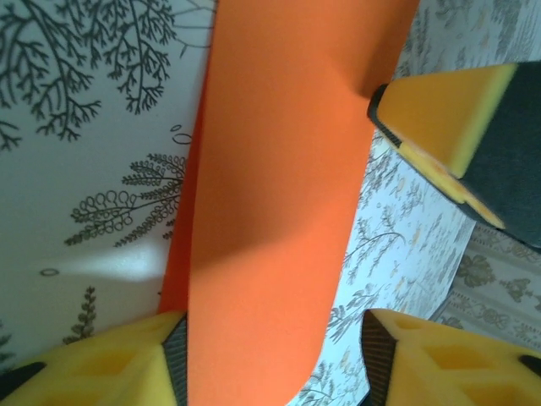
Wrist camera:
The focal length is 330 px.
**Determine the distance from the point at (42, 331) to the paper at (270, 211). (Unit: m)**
0.068m

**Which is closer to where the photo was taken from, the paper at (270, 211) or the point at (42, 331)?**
The point at (42, 331)

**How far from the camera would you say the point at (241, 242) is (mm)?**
105mm

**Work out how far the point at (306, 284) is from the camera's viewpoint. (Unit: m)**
0.149m

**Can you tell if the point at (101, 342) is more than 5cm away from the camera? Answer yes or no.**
Yes

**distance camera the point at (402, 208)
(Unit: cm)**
22.5cm

